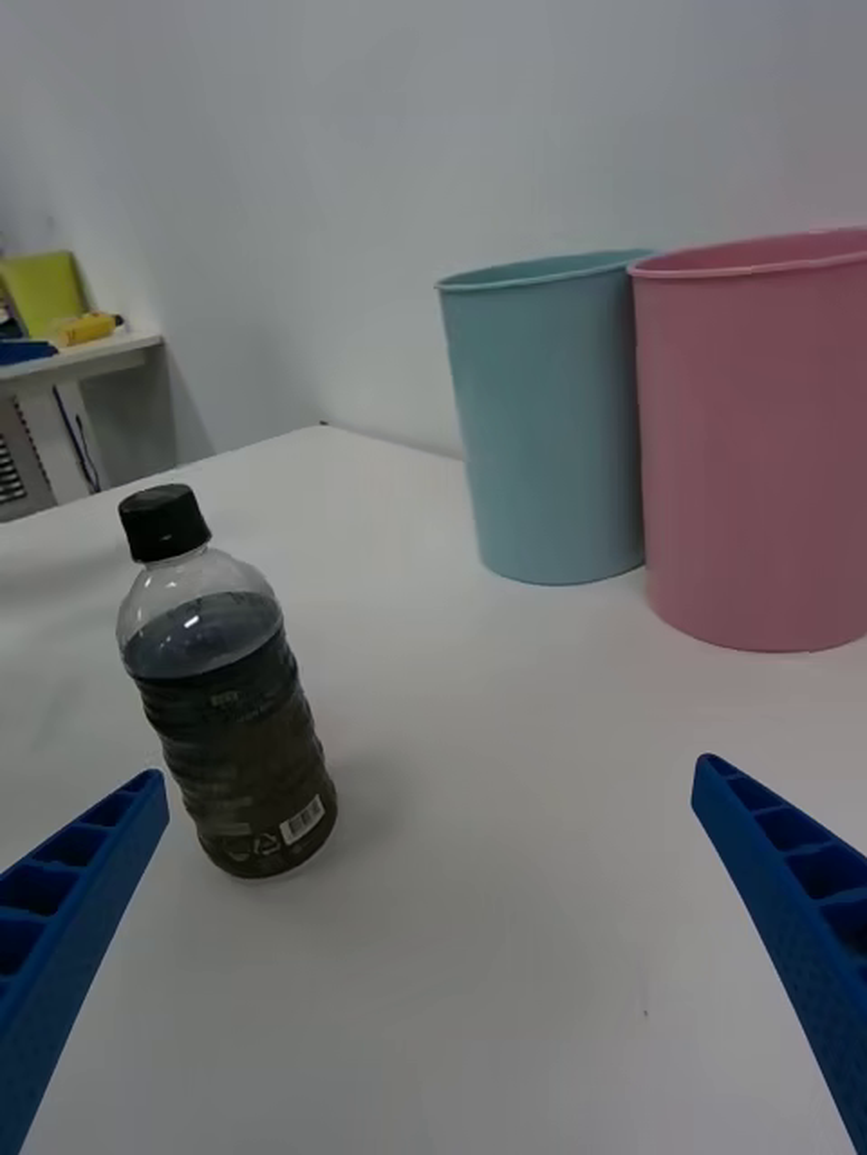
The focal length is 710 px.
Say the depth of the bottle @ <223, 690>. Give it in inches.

11.2 inches

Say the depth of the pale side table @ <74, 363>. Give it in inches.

62.1 inches

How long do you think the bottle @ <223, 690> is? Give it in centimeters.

18.4 centimeters

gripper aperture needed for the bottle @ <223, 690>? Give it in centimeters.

6.5 centimeters

